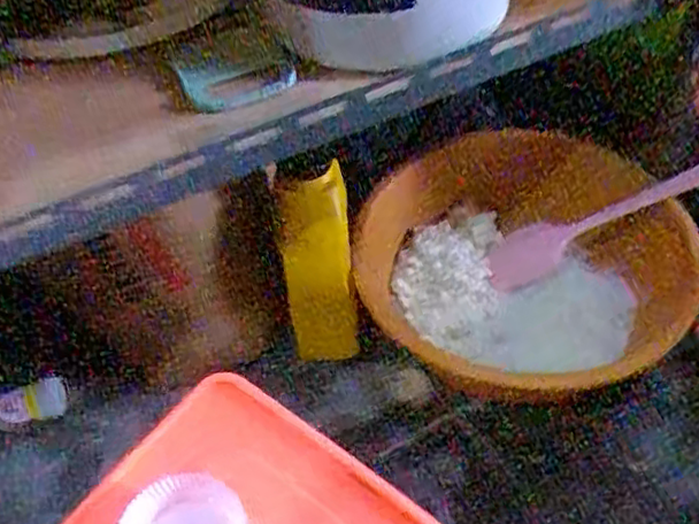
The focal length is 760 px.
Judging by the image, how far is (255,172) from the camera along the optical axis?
54.7 centimetres

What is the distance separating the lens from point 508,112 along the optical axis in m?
0.640

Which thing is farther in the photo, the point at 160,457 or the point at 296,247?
the point at 296,247

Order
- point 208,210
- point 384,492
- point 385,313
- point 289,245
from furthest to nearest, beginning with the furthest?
point 385,313 → point 289,245 → point 208,210 → point 384,492

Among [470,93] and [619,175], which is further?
[619,175]

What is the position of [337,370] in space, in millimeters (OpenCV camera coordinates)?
(-11, 102, 720)

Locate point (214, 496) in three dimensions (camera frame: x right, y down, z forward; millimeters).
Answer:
(-76, 132, 427)

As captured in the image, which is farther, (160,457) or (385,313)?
(385,313)

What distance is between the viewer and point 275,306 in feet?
2.224

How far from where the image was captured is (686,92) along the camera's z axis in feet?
2.131

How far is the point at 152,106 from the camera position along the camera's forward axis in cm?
60.0

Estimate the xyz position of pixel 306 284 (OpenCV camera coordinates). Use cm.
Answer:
(-3.8, 2.0, 67.0)

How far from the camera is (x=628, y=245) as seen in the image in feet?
2.216

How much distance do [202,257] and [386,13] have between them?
0.235 metres

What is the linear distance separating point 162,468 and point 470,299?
14.21 inches

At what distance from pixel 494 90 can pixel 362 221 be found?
0.563 ft

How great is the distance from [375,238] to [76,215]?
1.010ft

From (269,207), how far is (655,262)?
340 mm

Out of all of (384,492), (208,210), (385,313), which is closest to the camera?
(384,492)

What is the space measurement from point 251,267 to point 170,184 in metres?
0.142

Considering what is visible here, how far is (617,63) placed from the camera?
62.8 centimetres

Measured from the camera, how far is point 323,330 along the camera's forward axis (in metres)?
0.700

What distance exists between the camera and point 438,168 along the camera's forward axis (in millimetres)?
680
